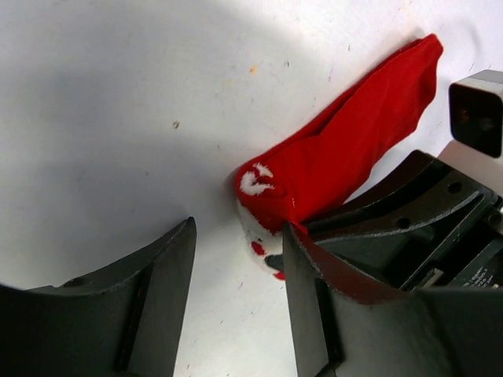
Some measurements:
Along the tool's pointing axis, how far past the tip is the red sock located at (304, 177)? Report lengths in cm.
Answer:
around 4.3 centimeters
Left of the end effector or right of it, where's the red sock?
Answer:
right
